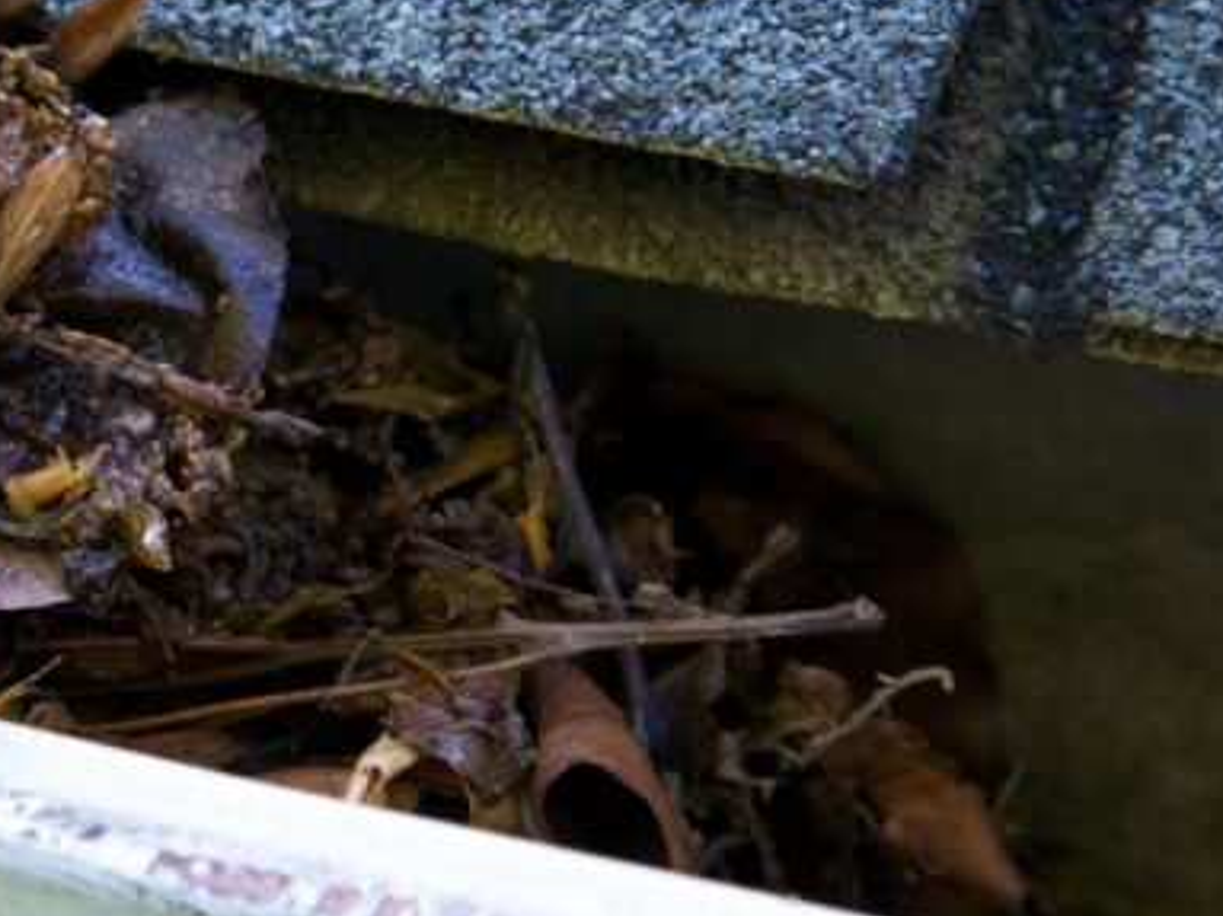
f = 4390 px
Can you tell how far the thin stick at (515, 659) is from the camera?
0.516 m
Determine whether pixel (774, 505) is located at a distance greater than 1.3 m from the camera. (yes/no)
no
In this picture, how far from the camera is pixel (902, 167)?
0.509 m
